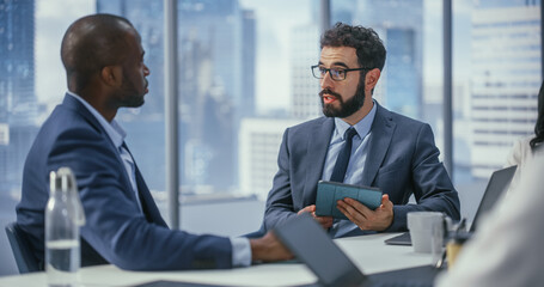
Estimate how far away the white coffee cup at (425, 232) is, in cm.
224.8
